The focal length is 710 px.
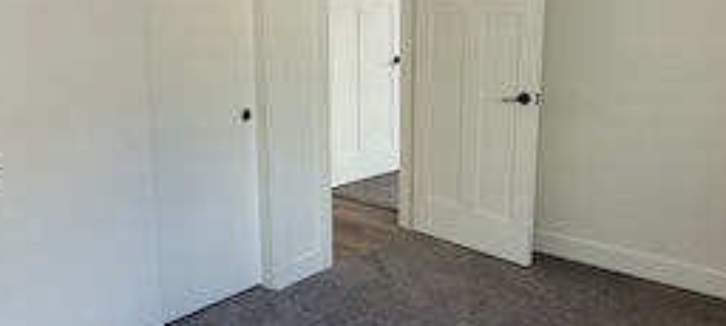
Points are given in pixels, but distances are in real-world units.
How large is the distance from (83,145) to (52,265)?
0.44 metres

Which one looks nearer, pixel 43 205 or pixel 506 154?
pixel 43 205

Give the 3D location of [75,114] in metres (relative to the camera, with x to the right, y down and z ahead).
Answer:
(-1.03, -0.17, 2.40)

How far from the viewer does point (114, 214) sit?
261cm

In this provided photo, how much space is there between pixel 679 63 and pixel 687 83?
9 cm

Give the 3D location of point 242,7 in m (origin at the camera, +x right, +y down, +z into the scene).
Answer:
(-0.52, -0.66, 2.94)

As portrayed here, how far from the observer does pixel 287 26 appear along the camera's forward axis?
3.06 m

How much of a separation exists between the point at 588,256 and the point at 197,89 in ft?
6.94

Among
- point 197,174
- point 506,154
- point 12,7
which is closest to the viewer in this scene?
point 12,7

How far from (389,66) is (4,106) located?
3.40 meters

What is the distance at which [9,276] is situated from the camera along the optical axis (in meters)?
2.32

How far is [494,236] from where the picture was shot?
3.73 m

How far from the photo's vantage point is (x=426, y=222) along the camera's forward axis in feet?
13.2

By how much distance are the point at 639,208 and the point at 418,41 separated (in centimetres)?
134

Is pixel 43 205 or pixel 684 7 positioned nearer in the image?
pixel 43 205

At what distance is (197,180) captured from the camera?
295cm

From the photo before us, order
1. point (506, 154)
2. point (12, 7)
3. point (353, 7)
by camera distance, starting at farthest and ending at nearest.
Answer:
point (353, 7), point (506, 154), point (12, 7)

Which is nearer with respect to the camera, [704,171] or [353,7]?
[704,171]

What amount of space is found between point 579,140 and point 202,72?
189 cm

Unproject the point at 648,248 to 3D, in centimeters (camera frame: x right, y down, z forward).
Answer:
(130, 39, 355)

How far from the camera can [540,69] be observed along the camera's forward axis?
3.42 m

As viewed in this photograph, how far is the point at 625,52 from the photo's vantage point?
3401 millimetres

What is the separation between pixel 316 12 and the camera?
3177 millimetres
